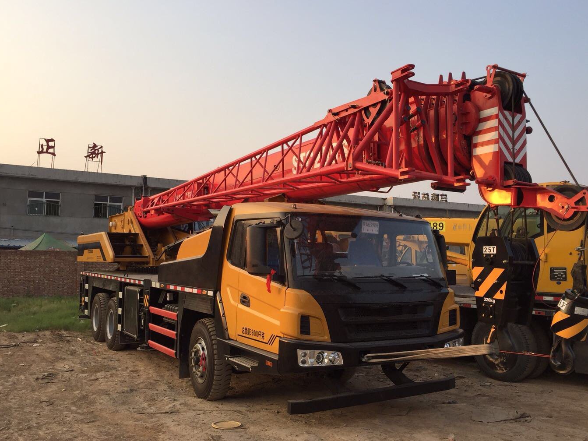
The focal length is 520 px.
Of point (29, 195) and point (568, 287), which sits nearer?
point (568, 287)

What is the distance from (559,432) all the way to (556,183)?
3.70 m

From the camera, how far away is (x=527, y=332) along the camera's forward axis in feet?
24.4

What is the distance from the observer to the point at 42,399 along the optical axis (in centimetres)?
636

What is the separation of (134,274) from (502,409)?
678 cm

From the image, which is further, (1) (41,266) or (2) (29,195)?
(2) (29,195)

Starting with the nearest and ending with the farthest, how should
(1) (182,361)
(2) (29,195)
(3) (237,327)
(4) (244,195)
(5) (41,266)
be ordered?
(3) (237,327)
(1) (182,361)
(4) (244,195)
(5) (41,266)
(2) (29,195)

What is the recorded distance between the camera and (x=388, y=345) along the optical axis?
16.9 ft

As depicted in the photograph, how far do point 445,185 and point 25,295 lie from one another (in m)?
18.5

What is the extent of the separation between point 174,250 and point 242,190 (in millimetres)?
1934

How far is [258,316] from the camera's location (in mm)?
5336

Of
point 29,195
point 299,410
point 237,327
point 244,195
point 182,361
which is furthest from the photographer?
point 29,195

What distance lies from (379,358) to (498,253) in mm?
2066

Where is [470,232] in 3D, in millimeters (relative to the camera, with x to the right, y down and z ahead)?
(3429, 238, 10006)

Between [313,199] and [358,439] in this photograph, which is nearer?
[358,439]

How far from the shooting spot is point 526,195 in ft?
17.9

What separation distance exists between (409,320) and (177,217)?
638 centimetres

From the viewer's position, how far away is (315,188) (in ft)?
22.5

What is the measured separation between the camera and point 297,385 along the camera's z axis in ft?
23.1

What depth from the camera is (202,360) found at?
630 centimetres

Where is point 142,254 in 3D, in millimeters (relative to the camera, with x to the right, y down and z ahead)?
(-3357, 755, 11429)

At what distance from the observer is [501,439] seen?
499 cm

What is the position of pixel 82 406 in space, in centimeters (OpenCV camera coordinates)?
(-250, 219, 611)
